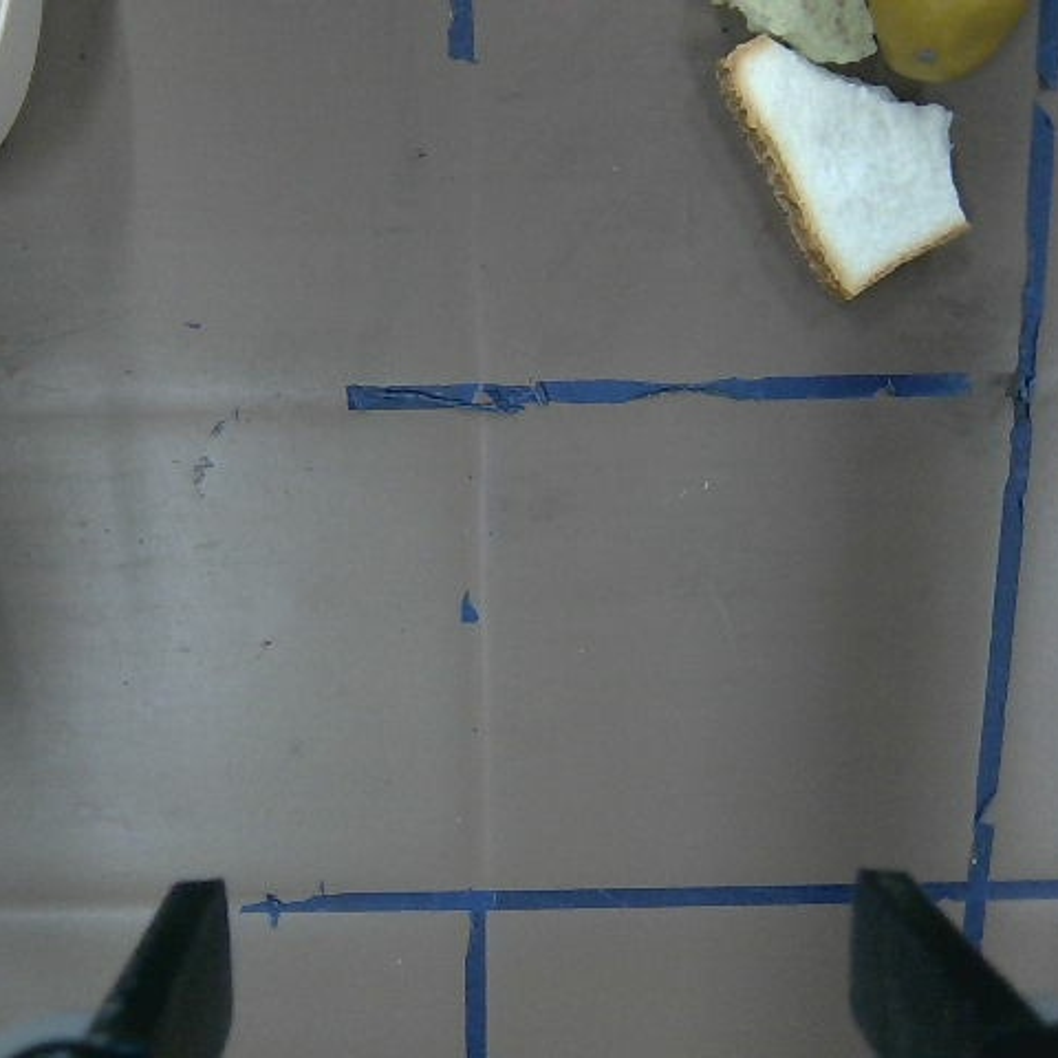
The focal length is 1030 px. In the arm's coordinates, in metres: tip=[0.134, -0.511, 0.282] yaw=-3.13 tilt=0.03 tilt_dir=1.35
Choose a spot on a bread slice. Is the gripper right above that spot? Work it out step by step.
Bread slice: pixel (854, 155)
Where the gripper would land: (491, 563)
Error right in the image ≈ 0.147 m
Error up in the image ≈ 0.165 m
Image right, in the arm's axes = (cos(yaw), sin(yaw)) = (cos(-3.13), sin(-3.13)) = (-1.000, -0.012)
Image up, in the arm's axes = (-sin(yaw), cos(yaw)) = (0.012, -1.000)
Move = error right * image right + error up * image up = 0.147 * (-1.000, -0.012) + 0.165 * (0.012, -1.000) = (-0.145, -0.167) m
Target = tip + move = (0.134, -0.511) + (-0.145, -0.167) = (-0.011, -0.678) m
Length of the move = sqrt((-0.145)^2 + (-0.167)^2) = 0.221 m
Lined up (within 0.02 m)? 0.221 >= 0.02, so no
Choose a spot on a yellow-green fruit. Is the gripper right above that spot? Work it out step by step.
Yellow-green fruit: pixel (931, 38)
Where the gripper would land: (491, 563)
Error right in the image ≈ 0.161 m
Error up in the image ≈ 0.199 m
Image right, in the arm's axes = (cos(yaw), sin(yaw)) = (cos(-3.13), sin(-3.13)) = (-1.000, -0.012)
Image up, in the arm's axes = (-sin(yaw), cos(yaw)) = (0.012, -1.000)
Move = error right * image right + error up * image up = 0.161 * (-1.000, -0.012) + 0.199 * (0.012, -1.000) = (-0.159, -0.201) m
Target = tip + move = (0.134, -0.511) + (-0.159, -0.201) = (-0.025, -0.712) m
Length of the move = sqrt((-0.159)^2 + (-0.201)^2) = 0.256 m
Lined up (within 0.02 m)? 0.256 >= 0.02, so no
